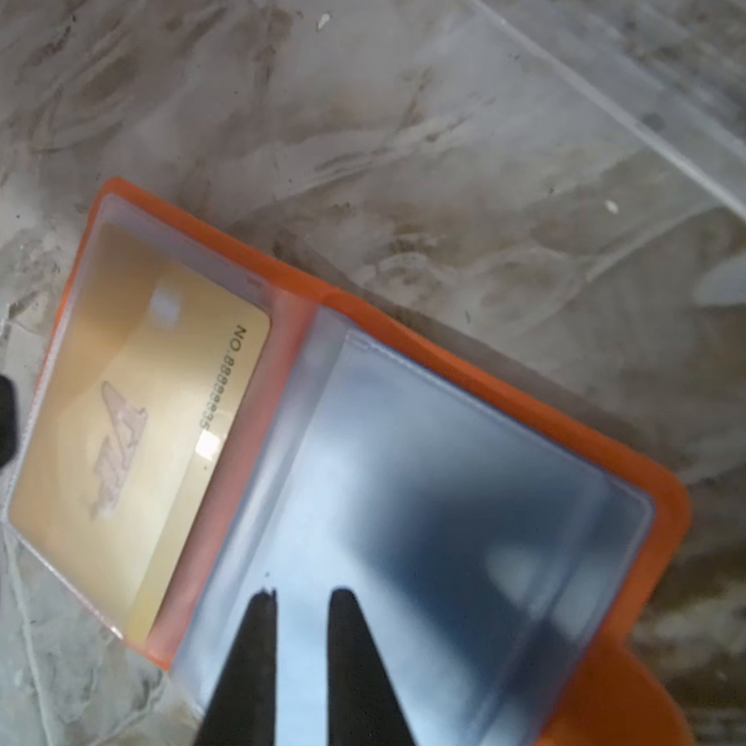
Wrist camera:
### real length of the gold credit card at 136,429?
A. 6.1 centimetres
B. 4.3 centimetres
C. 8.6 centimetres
C

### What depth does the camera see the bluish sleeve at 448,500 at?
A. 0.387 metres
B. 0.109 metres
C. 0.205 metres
B

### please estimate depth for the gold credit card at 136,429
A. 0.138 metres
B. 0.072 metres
A

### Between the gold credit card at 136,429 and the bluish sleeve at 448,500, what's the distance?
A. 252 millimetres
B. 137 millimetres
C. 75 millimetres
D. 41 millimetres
C

